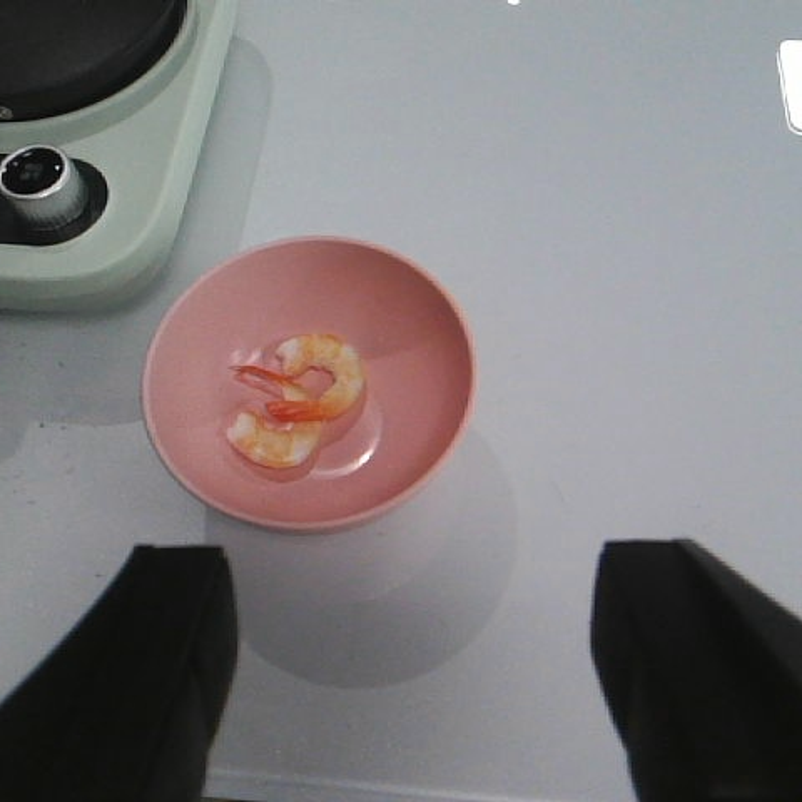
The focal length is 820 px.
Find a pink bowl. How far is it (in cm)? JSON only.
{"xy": [355, 291], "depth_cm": 37.1}
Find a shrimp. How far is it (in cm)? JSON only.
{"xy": [306, 351], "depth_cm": 37.7}
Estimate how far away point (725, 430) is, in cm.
37.7
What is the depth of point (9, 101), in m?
0.385
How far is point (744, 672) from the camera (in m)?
0.085
